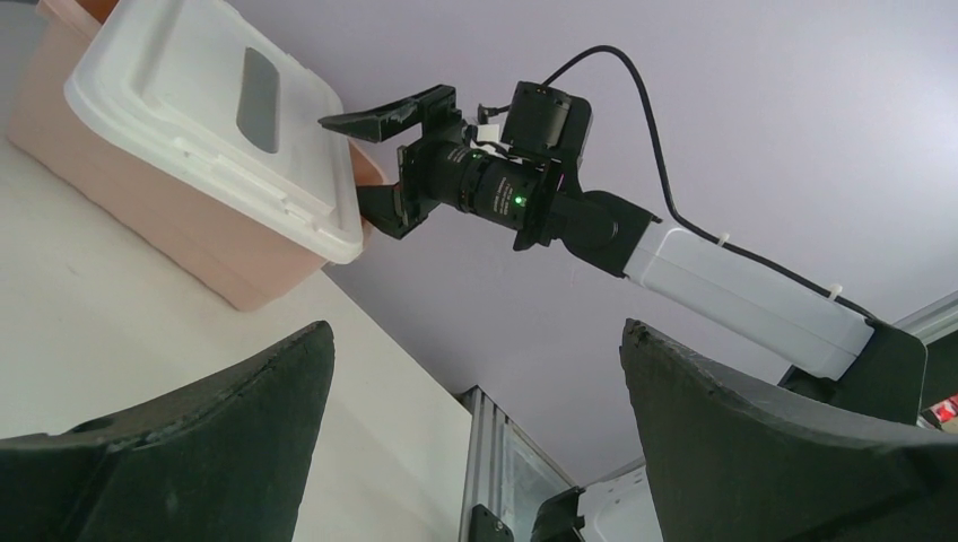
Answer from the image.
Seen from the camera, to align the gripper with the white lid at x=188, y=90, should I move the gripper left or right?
left
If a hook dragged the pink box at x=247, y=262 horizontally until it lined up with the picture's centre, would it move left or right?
right
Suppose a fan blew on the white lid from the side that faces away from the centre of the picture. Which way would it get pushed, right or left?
right
